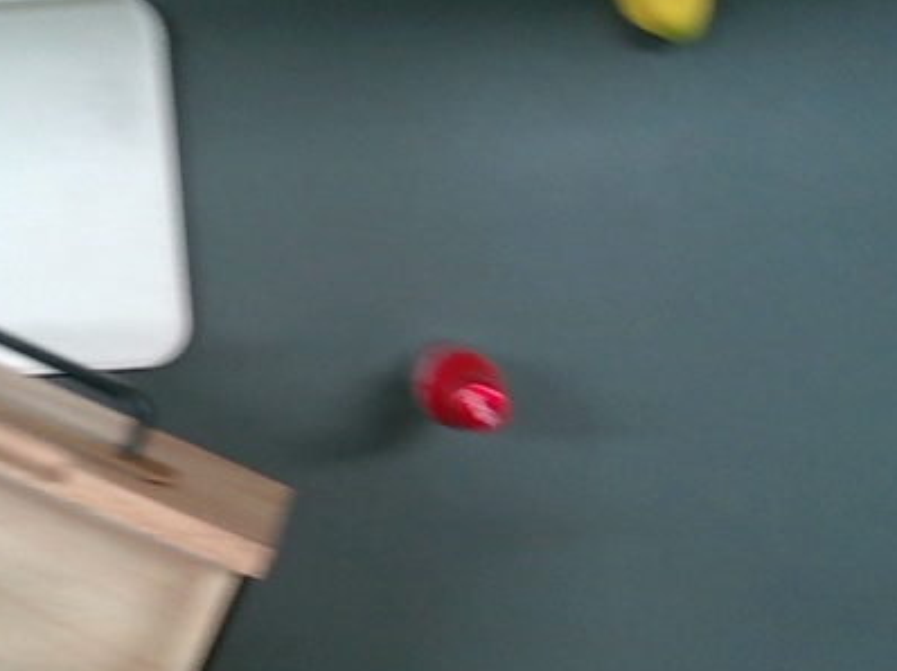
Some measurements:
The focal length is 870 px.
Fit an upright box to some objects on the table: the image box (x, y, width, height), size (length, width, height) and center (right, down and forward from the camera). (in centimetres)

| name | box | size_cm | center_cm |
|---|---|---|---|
| red bottle | [412, 345, 100, 87] | [4.8, 3.8, 19.2] | [-0.1, 2.8, 58.1] |

